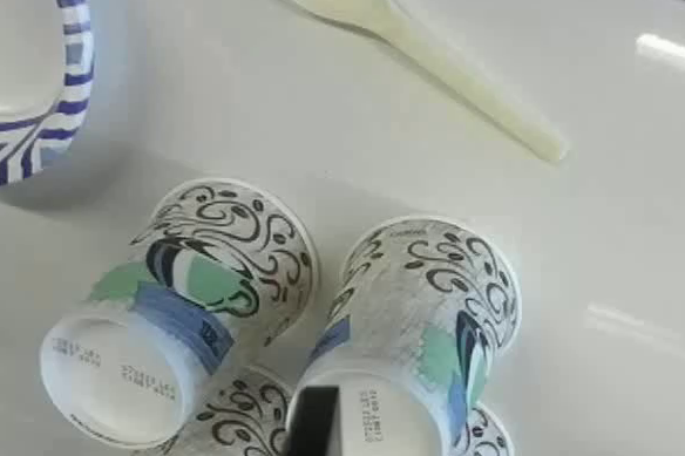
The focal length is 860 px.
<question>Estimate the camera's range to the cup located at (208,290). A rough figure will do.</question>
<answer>34 cm</answer>
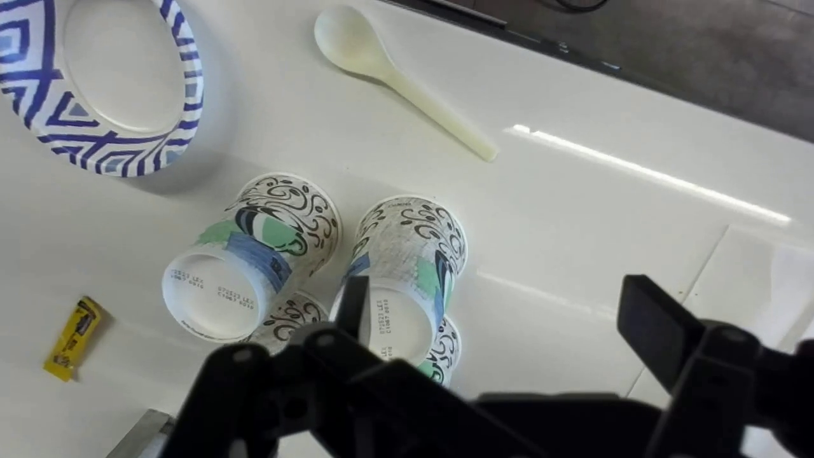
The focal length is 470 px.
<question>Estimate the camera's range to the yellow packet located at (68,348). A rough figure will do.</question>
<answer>45 cm</answer>
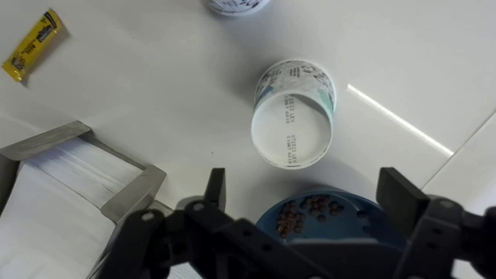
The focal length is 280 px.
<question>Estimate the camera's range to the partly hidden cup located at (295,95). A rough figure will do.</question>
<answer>21 cm</answer>
